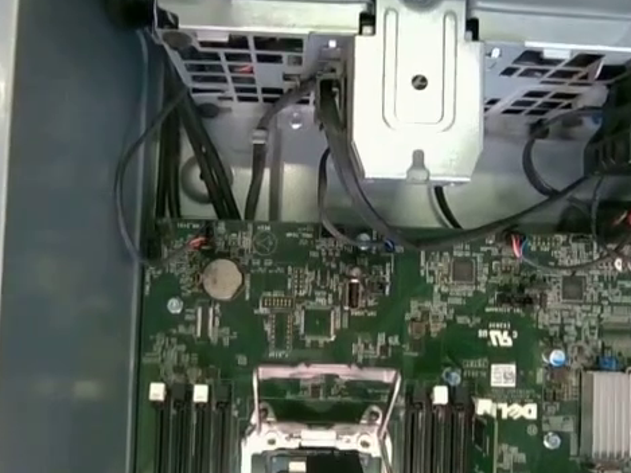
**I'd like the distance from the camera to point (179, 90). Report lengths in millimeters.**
261 mm.

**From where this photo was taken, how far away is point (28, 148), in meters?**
0.145 m.

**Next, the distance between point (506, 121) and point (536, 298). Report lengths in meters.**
0.097 m.

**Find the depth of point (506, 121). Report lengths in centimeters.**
29.5 cm.

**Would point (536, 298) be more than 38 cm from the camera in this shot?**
No.

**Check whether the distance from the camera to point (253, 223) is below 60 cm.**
Yes.

